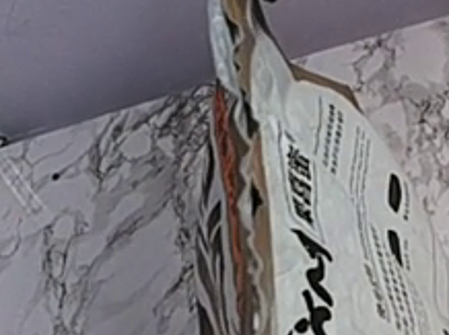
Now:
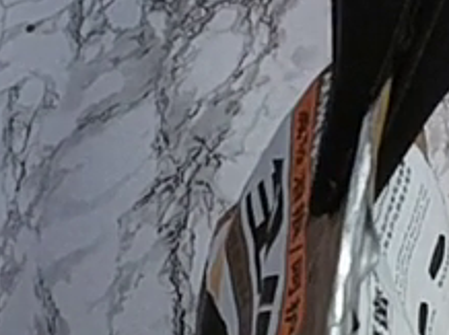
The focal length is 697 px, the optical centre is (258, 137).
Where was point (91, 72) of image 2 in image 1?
[114, 198]
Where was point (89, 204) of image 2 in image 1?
[126, 303]
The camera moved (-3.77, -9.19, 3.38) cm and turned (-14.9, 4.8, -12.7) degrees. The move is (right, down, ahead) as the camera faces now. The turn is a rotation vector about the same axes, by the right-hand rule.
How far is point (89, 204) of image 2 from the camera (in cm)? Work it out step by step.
In image 1: (126, 303)
Lens distortion: too large to triangulate
Depth by eye ≈ 52.5 cm
